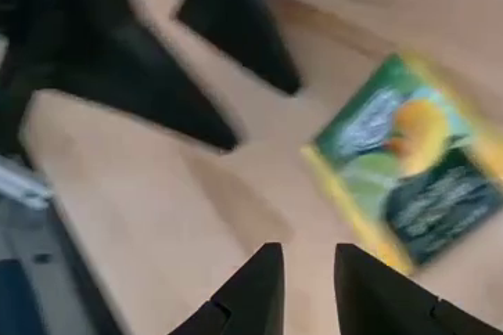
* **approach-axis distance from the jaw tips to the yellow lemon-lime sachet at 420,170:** 6.6 centimeters.
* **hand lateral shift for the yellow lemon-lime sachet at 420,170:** Right: 4.5 centimeters.
